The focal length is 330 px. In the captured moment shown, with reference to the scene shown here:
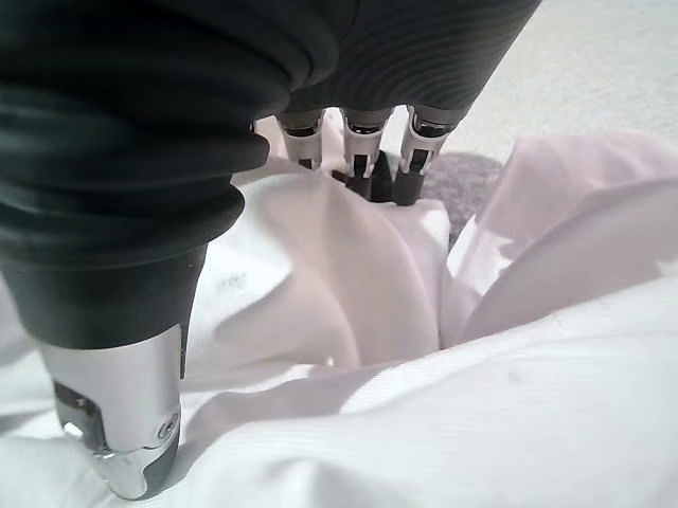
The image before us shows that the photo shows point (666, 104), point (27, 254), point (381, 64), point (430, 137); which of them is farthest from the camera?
point (666, 104)

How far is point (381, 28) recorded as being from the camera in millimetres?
70

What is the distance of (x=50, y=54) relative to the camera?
0.039 meters

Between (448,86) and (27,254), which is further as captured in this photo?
(448,86)

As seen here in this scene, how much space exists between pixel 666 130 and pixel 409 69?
26.5 centimetres

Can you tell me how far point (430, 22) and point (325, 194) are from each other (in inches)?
3.05

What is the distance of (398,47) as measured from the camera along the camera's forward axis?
0.075m

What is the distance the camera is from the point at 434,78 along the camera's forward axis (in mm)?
86

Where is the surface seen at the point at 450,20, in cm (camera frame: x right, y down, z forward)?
(2.5, -5.0, 6.6)

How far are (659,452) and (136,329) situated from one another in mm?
148

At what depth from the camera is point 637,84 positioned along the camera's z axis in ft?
0.907

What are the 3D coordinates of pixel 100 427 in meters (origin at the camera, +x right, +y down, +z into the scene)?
(-0.046, 0.033, 0.070)

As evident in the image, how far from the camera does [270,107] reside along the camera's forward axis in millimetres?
65

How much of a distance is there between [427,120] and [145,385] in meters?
0.111

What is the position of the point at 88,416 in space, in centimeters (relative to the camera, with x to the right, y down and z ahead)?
(-4.7, 3.0, 6.8)

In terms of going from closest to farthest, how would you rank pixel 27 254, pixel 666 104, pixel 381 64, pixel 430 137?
pixel 27 254 < pixel 381 64 < pixel 430 137 < pixel 666 104

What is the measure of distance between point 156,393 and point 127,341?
17mm

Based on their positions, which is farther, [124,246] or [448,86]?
[448,86]

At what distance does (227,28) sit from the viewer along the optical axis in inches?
1.88

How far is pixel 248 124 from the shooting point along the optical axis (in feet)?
0.205

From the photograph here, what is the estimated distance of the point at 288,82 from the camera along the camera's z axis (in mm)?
66

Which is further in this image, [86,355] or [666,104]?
[666,104]

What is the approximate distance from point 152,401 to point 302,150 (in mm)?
100
